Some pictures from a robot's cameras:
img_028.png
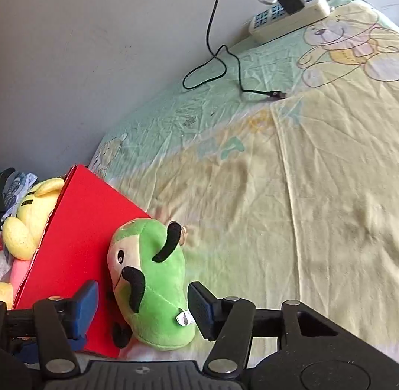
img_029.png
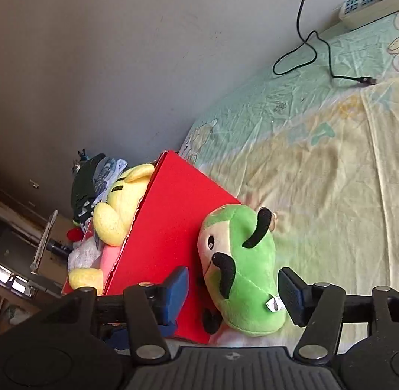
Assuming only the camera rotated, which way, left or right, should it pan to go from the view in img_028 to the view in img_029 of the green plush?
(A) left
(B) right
(A) left
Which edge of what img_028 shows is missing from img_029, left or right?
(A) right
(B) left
(A) right
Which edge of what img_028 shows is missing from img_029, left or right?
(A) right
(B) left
(A) right
